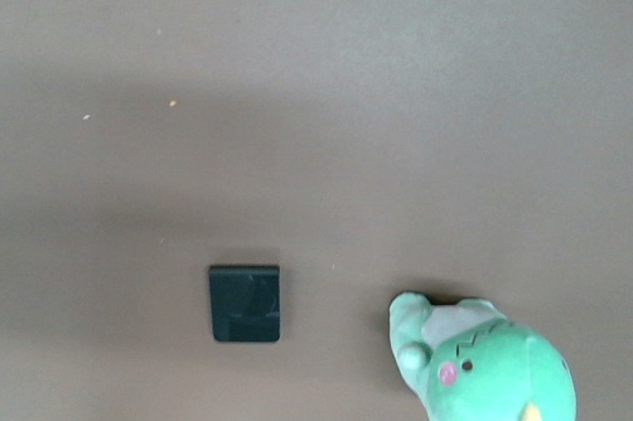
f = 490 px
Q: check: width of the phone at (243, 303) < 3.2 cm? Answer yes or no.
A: No.
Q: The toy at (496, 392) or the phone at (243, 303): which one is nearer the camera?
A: The toy.
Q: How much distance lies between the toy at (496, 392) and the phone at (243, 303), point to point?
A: 24.3 cm.
